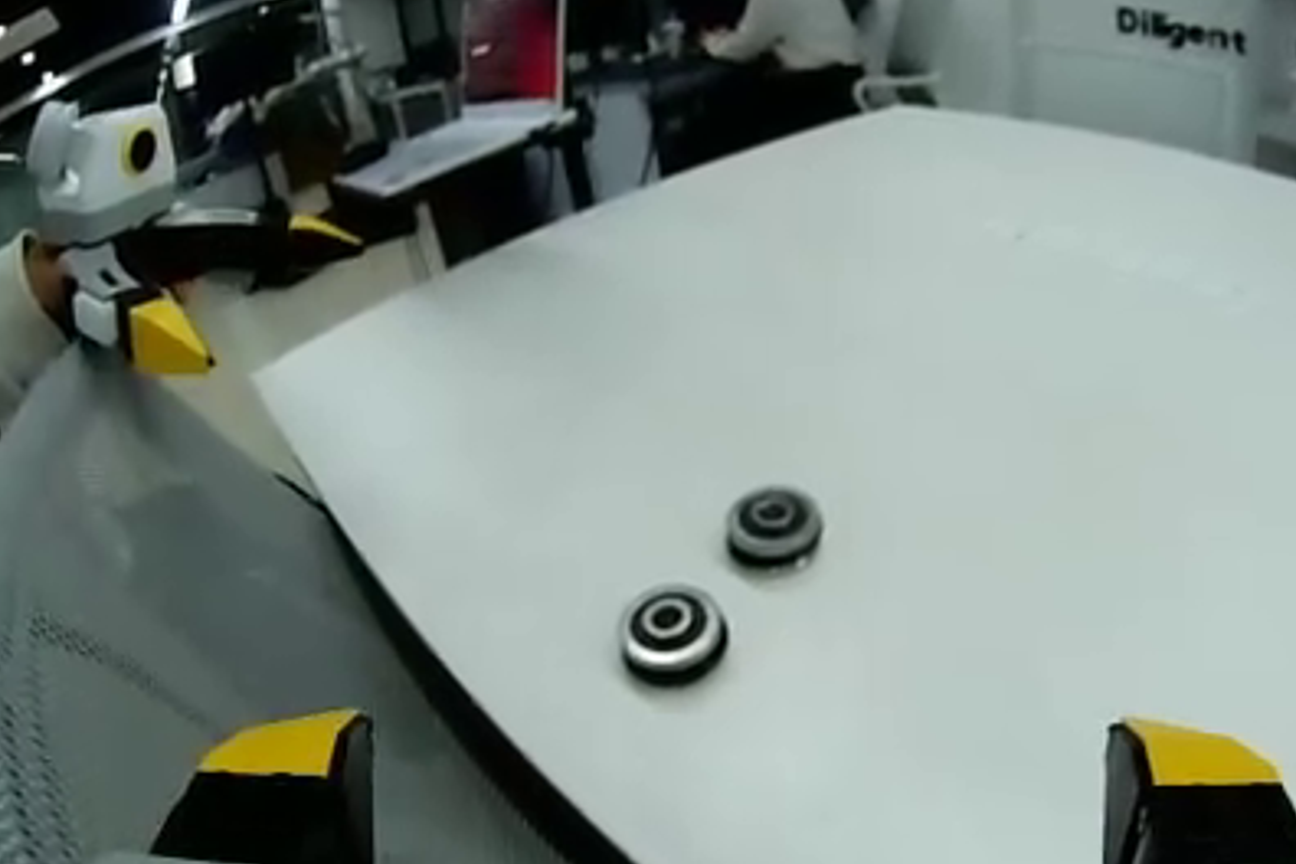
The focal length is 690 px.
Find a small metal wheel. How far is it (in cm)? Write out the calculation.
Location: (672, 633)
Edge pixels: (623, 636), (728, 636)
Span in the image = 728 − 623 = 105 px
Physical span ≈ 4.1 cm
Depth = focal length × physical span ÷ span in the image = 690 × 4.1 ÷ 105 = 26.9 cm
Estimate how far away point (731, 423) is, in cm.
40.7
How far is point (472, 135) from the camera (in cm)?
81.9
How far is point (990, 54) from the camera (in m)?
2.151
